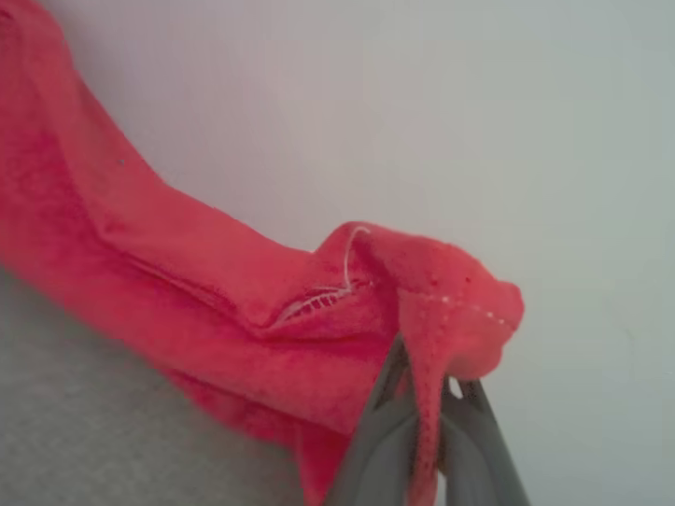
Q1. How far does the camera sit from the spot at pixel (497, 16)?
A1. About 8.8 inches from the camera.

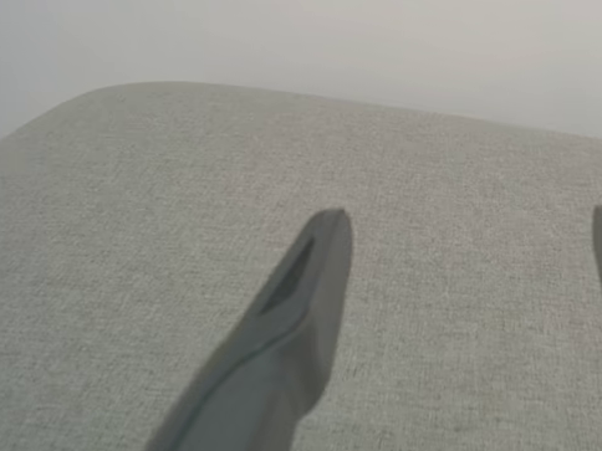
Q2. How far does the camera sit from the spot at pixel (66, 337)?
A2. About 11.0 inches from the camera.

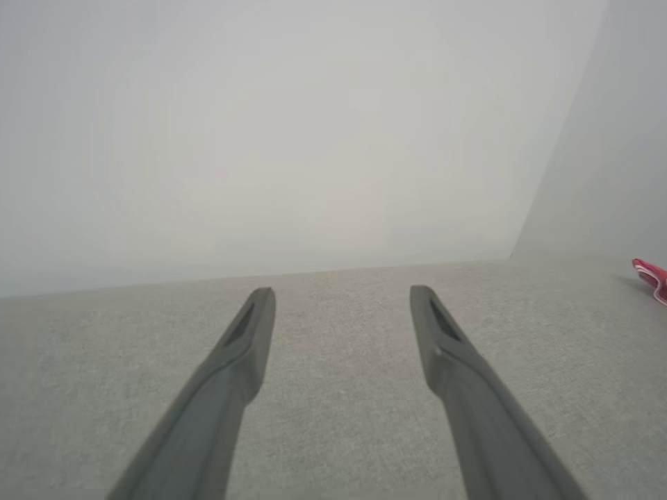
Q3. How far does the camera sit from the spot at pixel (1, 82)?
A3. About 13.8 inches from the camera.

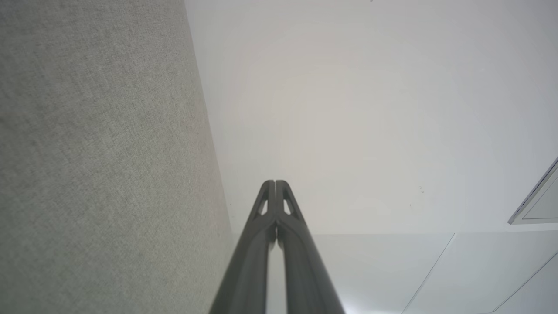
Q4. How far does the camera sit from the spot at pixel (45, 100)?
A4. About 4.0 inches from the camera.

